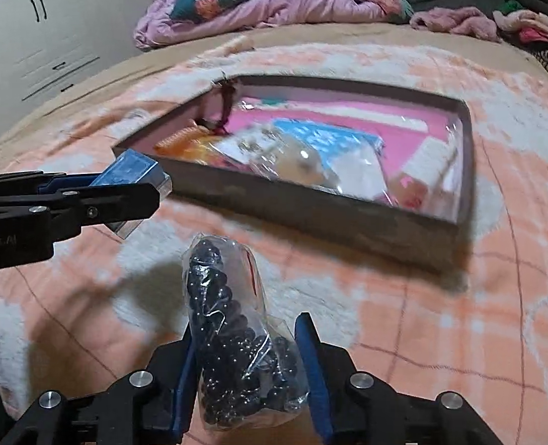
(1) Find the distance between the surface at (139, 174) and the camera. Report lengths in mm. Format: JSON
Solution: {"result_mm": 154}
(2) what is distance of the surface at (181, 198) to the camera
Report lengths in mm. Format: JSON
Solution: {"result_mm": 250}
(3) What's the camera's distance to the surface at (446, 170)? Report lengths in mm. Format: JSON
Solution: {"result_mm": 183}
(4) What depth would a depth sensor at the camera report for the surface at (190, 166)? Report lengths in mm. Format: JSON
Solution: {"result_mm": 219}
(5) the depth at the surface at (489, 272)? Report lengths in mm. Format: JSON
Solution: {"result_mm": 155}
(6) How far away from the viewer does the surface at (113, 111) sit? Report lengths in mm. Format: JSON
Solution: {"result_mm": 447}
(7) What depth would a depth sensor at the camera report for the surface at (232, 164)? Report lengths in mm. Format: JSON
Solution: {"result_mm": 253}
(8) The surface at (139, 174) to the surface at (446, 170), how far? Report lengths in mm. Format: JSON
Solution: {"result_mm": 190}
